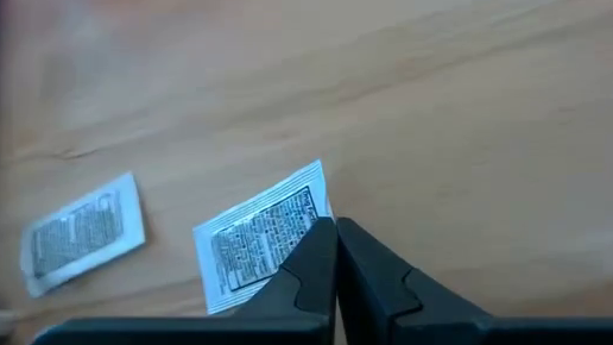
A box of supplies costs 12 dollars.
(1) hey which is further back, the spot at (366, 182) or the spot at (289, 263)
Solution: The farther one is the spot at (366, 182).
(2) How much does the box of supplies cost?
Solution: The box of supplies costs 12 dollars.
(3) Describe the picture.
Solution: Two small white packets with dark printing lie on a wooden surface, with black gripper fingers at the bottom edge.
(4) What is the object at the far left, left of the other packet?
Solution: A small white packet with dark printing.
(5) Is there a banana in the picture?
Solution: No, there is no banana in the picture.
